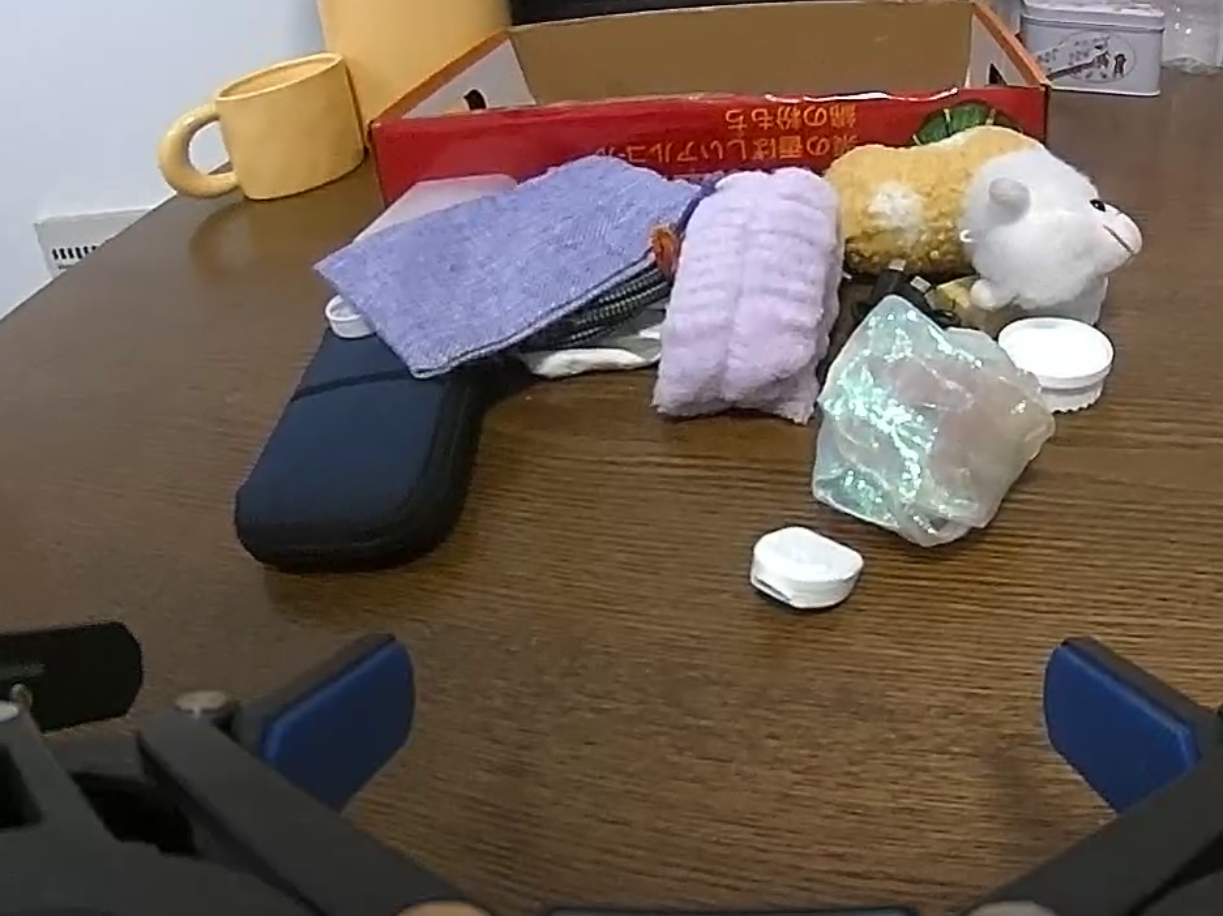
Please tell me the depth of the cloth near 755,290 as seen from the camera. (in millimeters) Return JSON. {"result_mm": 308}
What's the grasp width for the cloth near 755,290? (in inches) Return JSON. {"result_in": 2.1}
